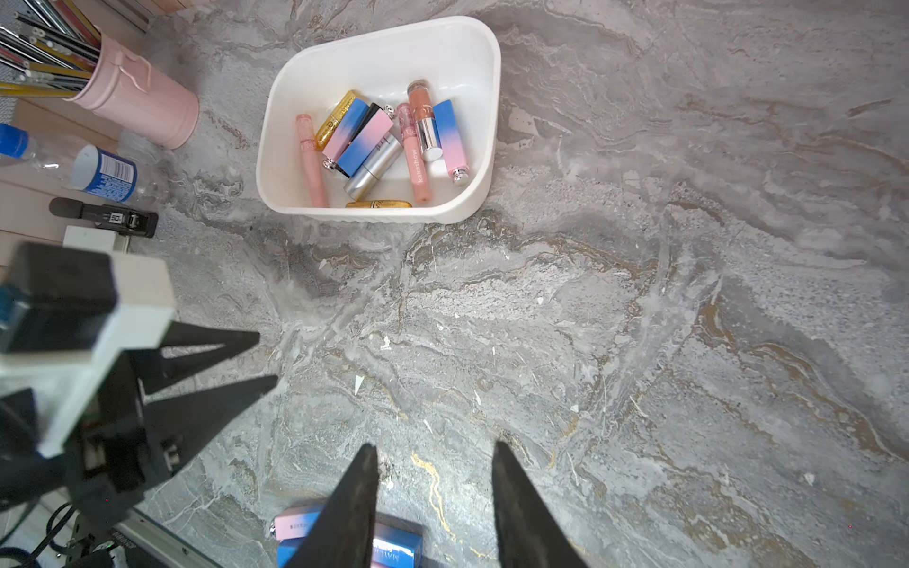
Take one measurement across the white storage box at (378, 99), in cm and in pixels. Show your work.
Physical span ≈ 18.2 cm
Endpoints: (375, 221), (381, 31)
Span in pixels = sqrt((381 - 375)^2 + (221 - 31)^2) = 190 px
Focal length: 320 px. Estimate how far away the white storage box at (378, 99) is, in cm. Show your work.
Depth = focal length * physical span / span in pixels = 320 * 18.2 / 190 = 30.7 cm
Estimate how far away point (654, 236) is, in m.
0.260
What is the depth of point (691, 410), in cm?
23.7
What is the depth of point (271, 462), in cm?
35.5
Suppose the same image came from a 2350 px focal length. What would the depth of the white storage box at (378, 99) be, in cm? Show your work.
Depth = focal length * physical span / span in pixels = 2350 * 18.2 / 190 = 225.1 cm
